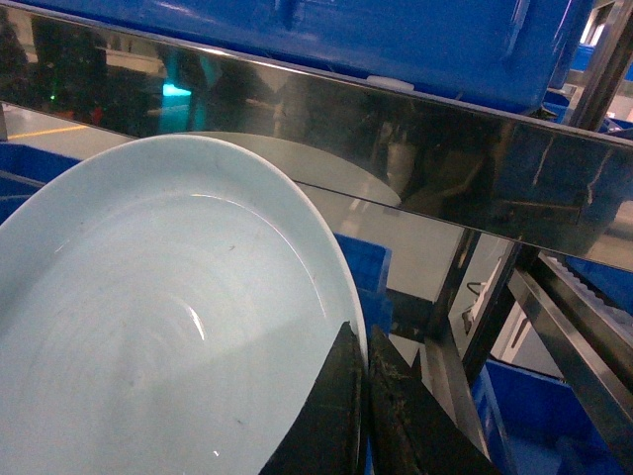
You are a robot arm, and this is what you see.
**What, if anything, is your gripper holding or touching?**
Your dark gripper is at the rim of a white plate or shallow dish and seems to be holding it.

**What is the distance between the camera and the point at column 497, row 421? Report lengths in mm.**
~910 mm.

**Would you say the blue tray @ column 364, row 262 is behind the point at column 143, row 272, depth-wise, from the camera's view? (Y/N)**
Y.

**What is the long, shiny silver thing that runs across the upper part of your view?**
A polished metal beam

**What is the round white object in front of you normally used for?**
It is normally used for serving or holding food.

